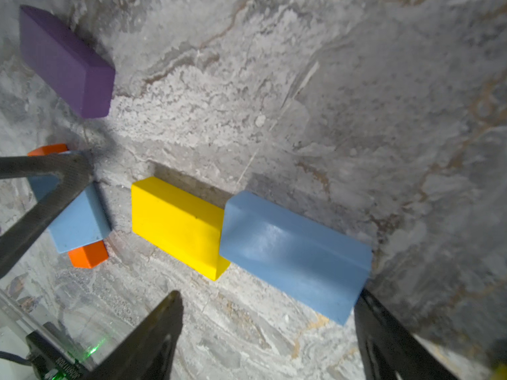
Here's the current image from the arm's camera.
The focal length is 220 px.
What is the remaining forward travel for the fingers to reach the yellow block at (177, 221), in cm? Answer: 2.5 cm
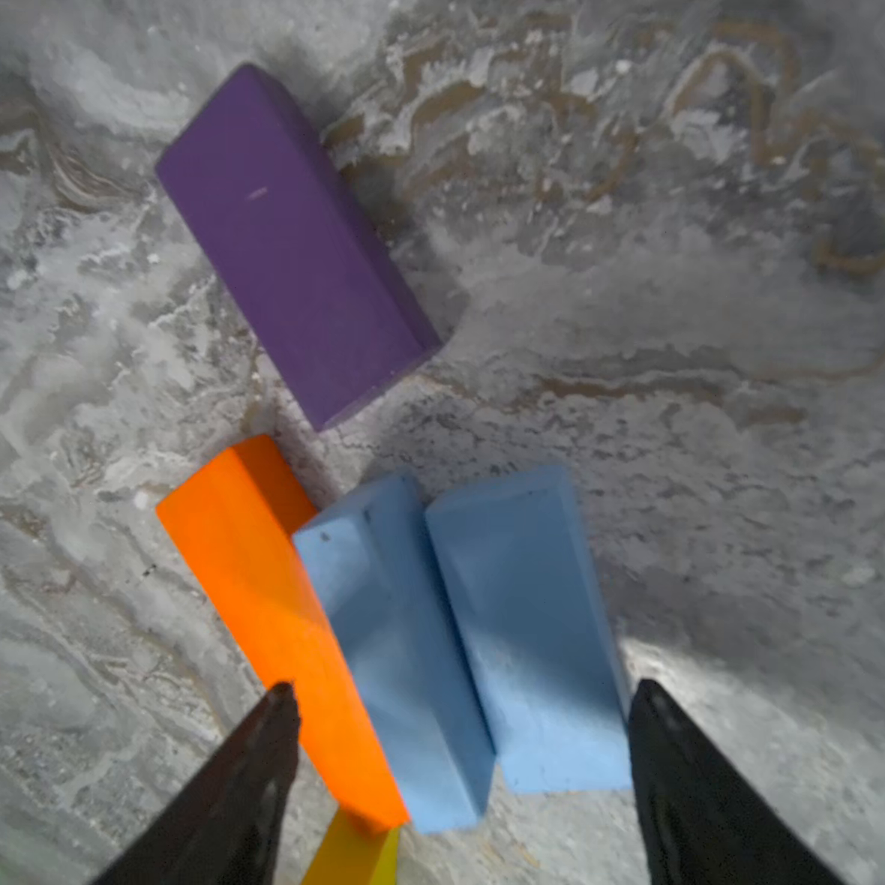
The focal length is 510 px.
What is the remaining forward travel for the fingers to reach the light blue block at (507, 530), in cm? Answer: 1.3 cm
